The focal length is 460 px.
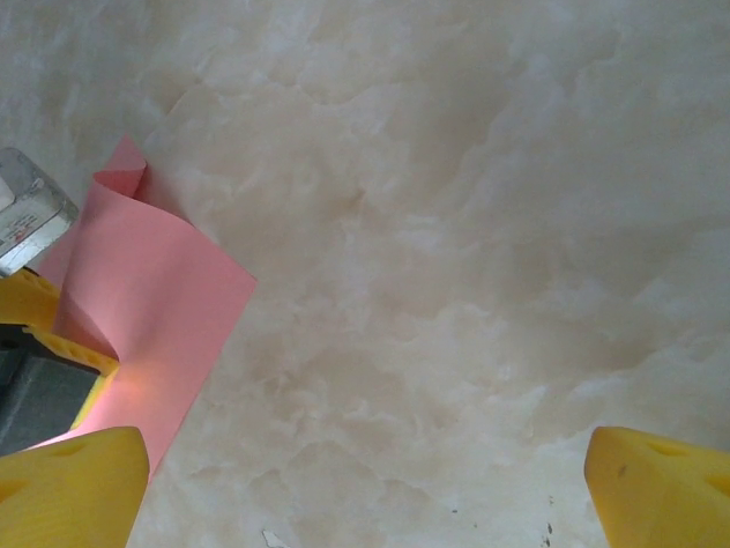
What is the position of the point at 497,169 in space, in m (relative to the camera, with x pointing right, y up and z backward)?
(0.049, 0.039, -0.169)

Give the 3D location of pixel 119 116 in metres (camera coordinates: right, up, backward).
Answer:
(-0.155, 0.100, -0.285)

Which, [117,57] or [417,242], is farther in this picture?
[117,57]

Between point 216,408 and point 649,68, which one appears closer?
point 649,68

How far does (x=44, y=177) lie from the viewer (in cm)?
18.7

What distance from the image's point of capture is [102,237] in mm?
271

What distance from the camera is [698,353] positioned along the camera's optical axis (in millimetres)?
134

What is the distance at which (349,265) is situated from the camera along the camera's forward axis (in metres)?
0.195

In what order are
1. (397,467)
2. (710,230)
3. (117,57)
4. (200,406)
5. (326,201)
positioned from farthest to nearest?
(117,57) > (200,406) > (326,201) > (397,467) > (710,230)

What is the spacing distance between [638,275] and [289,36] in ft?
0.621

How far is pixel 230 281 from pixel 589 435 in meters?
0.169

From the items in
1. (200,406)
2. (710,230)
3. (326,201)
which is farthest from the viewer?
(200,406)

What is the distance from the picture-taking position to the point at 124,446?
8.5 centimetres

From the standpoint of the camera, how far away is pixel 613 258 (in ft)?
0.485

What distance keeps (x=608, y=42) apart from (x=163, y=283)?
0.232 meters

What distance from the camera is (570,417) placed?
149 millimetres

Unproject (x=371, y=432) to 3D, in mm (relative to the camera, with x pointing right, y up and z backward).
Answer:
(3, -64, -183)

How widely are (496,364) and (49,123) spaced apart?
35.0cm

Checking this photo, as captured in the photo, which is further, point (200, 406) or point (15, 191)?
point (200, 406)

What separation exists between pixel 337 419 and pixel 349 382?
17 millimetres

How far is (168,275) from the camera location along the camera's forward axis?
0.815ft

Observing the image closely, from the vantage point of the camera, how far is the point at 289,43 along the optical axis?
22.4 cm

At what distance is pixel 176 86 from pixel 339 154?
0.415 feet
